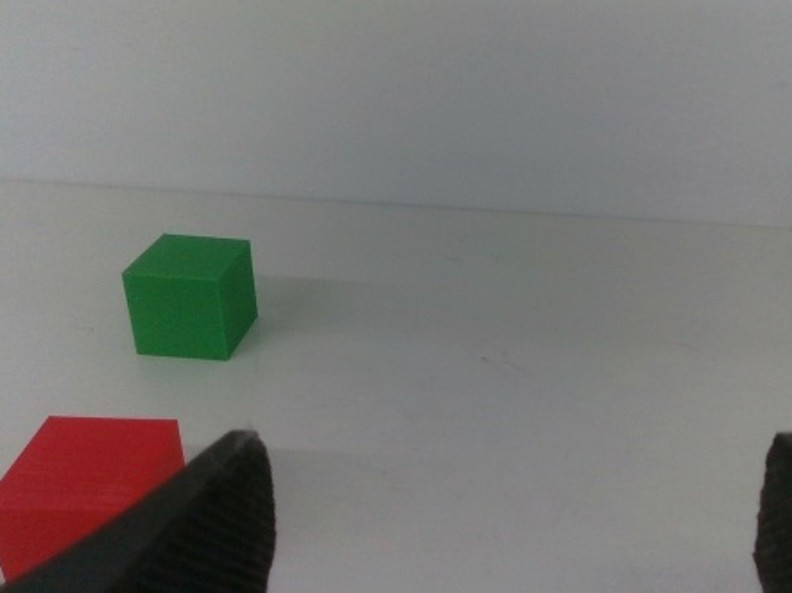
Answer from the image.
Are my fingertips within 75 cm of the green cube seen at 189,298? yes
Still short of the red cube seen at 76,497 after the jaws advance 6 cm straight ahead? yes
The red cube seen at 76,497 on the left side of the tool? yes
